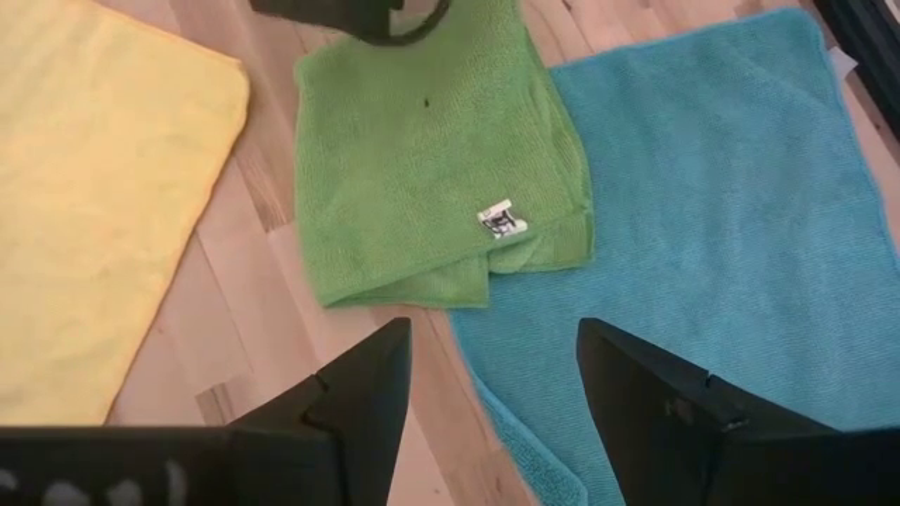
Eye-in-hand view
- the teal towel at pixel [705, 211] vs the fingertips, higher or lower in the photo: Higher
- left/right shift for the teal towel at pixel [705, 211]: Right by 15.3 cm
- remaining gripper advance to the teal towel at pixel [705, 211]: 19.0 cm
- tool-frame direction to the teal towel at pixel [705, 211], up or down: Down
